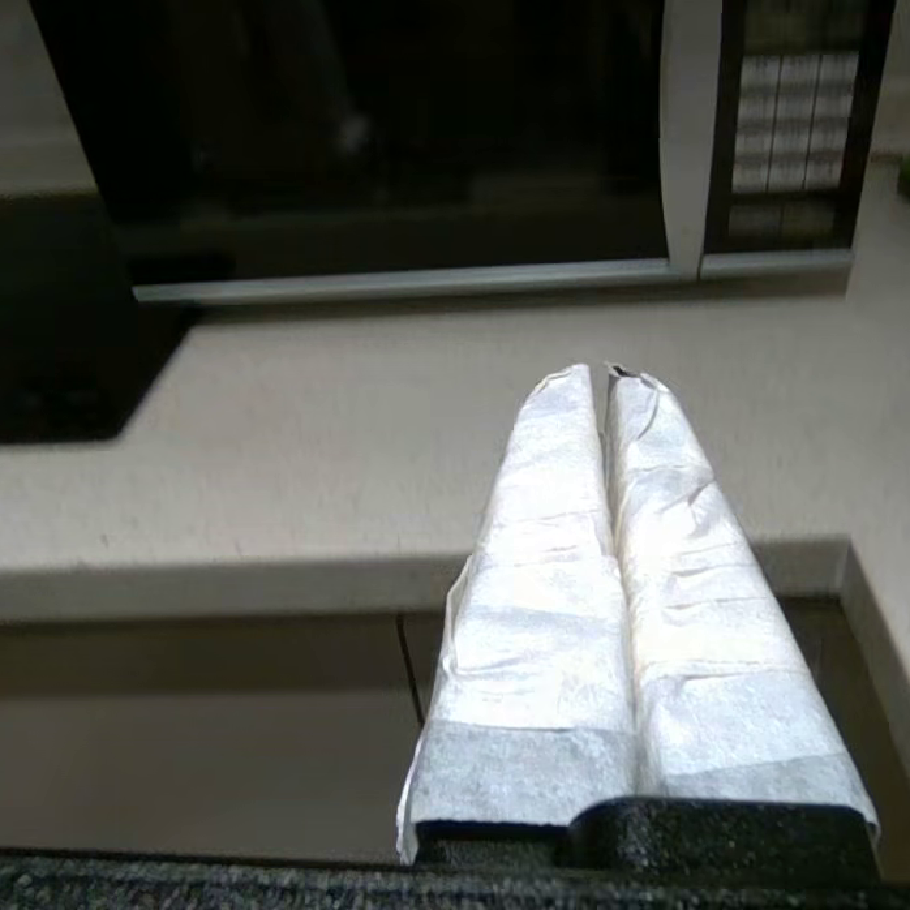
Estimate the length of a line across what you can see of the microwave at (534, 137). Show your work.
Physical span ≈ 47.6 cm
Endpoints: (80, 137), (868, 137)
Span in pixels = 868 - 80 = 788 px
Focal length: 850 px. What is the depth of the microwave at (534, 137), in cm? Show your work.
Depth = focal length · physical span / span in pixels = 850 · 47.6 / 788 = 51.3 cm
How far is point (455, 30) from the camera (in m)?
0.474
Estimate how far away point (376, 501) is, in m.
0.435
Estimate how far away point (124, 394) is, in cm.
52.3
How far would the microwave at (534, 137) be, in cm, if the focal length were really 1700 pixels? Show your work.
Depth = focal length · physical span / span in pixels = 1700 · 47.6 / 788 = 102.7 cm
